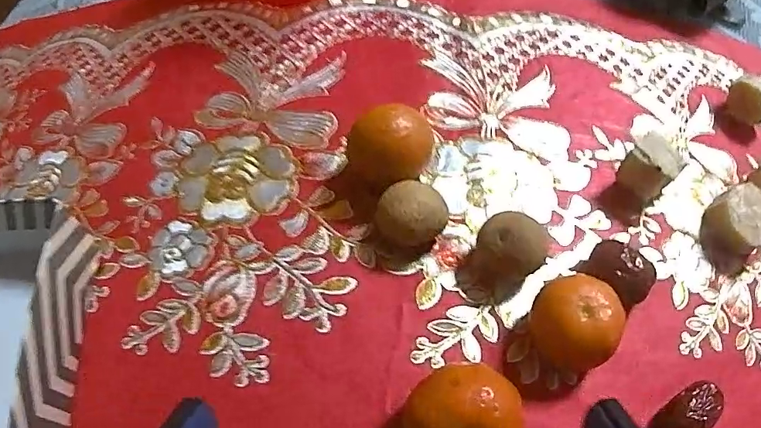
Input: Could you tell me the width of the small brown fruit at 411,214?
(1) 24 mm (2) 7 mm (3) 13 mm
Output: (1) 24 mm
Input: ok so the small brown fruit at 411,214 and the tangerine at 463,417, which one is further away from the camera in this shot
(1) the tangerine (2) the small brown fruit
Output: (2) the small brown fruit
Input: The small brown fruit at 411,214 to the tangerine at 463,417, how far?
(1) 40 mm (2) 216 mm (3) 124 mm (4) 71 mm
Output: (4) 71 mm
